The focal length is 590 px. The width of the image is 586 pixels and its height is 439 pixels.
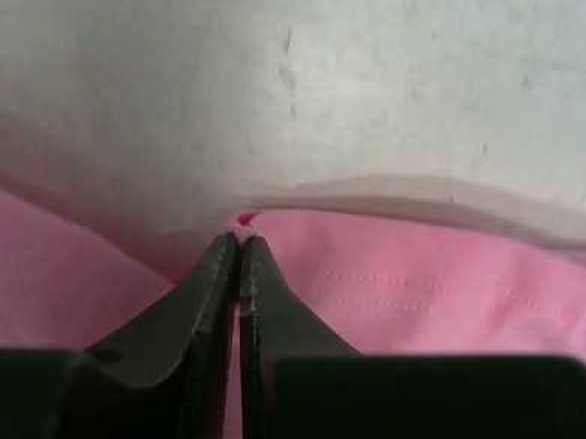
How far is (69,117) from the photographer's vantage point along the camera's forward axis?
0.453ft

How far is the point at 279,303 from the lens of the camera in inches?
4.03

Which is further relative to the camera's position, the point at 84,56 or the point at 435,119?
the point at 435,119

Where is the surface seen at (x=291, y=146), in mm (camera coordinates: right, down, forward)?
(-1, -19, 153)

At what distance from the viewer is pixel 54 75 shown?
0.132 meters

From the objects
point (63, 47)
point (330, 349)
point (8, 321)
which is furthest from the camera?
point (8, 321)

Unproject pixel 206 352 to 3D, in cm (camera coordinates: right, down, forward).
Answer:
(-1.2, 1.9, 8.2)

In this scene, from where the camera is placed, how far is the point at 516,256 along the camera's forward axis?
0.181 metres

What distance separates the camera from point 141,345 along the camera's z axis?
8.2 centimetres

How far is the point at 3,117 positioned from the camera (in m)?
0.135

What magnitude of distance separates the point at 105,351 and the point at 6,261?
0.085 meters

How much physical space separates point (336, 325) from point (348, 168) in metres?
0.051

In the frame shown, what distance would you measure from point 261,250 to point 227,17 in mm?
54

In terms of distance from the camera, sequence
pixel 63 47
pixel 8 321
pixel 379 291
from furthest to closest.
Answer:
1. pixel 379 291
2. pixel 8 321
3. pixel 63 47

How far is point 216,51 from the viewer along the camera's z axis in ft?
0.446

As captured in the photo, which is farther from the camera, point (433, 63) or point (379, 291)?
point (379, 291)

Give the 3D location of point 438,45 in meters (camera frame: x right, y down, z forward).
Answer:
(0.036, -0.043, 0.145)

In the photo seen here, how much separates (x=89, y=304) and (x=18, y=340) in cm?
2.2

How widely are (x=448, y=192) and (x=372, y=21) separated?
2.24 inches

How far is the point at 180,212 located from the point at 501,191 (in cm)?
9.3

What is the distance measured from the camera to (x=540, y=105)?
16.0cm

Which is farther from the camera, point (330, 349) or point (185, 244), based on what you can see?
point (185, 244)

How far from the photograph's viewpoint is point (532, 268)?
0.184 m
